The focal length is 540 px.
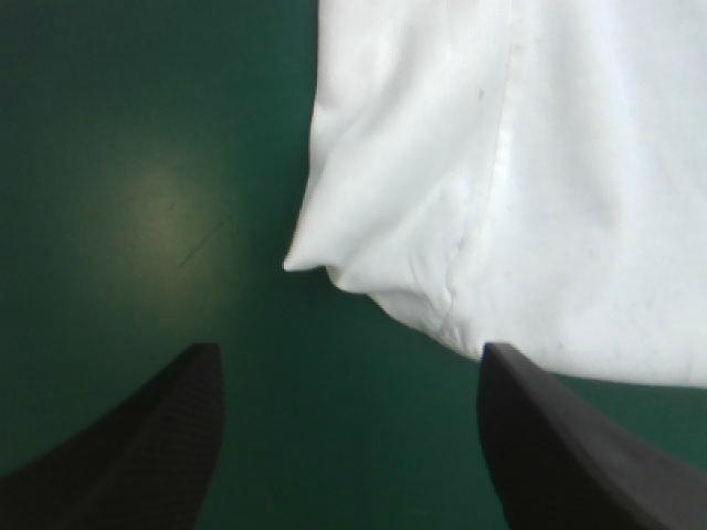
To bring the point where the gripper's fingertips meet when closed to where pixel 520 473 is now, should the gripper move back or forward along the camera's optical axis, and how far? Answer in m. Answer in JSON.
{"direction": "back", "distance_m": 0.024}

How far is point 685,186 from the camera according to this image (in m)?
0.198

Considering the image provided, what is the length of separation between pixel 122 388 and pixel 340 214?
118mm

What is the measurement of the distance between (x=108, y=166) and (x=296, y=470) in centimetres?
14.4

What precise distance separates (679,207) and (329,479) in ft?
0.562

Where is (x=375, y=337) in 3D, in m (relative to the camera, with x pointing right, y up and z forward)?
(0.010, -0.040, 0.216)

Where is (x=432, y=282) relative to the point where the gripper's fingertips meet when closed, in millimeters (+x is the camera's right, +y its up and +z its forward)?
(31, 14, 90)

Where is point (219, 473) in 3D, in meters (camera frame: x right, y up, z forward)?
(-0.054, -0.098, 0.230)

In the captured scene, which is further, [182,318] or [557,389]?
[182,318]

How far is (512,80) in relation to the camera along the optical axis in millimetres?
197

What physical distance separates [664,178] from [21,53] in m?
0.242

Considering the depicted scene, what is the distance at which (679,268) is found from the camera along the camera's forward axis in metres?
0.203

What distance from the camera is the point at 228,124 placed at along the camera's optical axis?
20.7cm

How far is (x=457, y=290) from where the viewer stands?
210mm

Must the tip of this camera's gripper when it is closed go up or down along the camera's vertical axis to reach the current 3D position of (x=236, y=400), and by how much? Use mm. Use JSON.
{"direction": "down", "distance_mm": 35}

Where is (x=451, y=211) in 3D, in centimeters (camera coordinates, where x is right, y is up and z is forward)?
(3.8, 1.0, 20.5)

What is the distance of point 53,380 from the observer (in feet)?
0.750

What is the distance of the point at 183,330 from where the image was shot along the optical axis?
221 millimetres

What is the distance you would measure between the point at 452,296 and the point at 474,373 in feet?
0.107

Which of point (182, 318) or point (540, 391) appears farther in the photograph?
point (182, 318)

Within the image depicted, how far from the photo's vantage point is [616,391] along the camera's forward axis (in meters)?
0.213

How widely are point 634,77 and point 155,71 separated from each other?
0.173 m

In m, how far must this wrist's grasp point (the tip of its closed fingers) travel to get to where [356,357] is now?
0.099

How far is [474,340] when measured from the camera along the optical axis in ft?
0.681

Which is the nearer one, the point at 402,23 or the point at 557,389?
the point at 557,389
